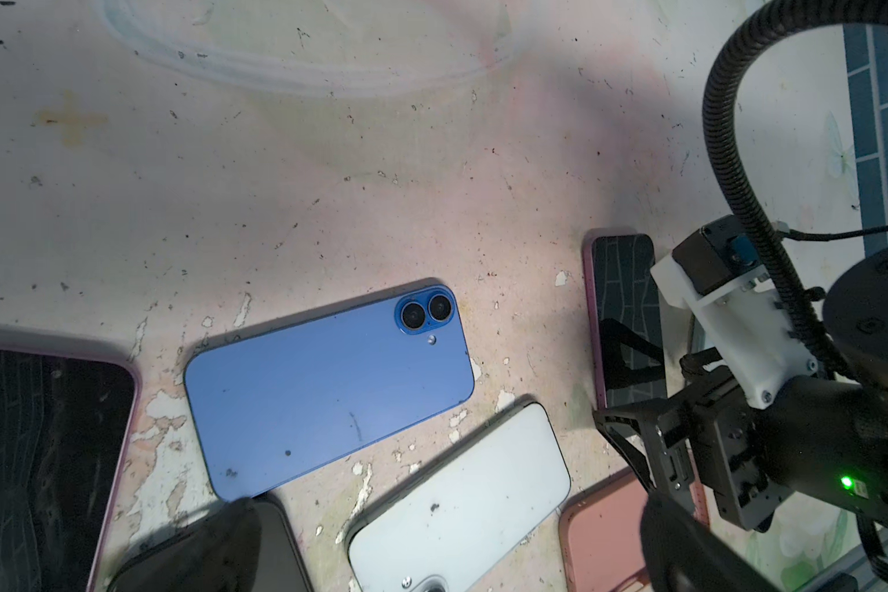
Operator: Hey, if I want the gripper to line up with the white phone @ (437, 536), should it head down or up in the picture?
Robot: Down
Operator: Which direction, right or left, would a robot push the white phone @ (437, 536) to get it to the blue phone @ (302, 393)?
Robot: Left
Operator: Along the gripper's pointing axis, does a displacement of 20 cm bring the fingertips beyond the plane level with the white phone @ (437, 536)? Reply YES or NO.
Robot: YES
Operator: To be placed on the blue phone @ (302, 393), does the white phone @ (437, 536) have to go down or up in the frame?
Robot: Up
